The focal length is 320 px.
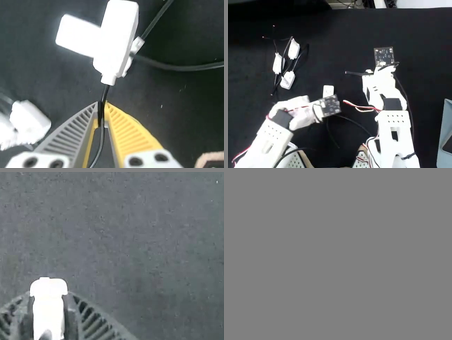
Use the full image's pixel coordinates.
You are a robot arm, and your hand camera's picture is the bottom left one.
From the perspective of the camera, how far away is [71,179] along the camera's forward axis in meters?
0.244

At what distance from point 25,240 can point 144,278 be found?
0.290 ft

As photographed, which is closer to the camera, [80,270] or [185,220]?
[80,270]

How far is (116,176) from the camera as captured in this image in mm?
250

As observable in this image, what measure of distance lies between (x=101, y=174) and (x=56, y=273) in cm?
8.8

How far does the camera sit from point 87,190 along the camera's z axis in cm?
24.3

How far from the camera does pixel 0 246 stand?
0.217 m

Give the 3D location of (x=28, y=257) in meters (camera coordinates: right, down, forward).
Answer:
(-0.058, 0.001, 0.218)

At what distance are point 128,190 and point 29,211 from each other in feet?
0.253

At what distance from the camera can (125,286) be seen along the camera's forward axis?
8.67 inches

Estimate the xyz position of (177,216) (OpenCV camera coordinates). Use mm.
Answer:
(48, -29, 245)

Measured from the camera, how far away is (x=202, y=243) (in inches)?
9.44

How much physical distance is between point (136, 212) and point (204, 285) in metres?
0.070

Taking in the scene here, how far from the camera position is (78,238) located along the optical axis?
228 mm

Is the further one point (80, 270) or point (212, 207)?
point (212, 207)

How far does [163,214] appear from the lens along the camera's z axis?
24.4 cm
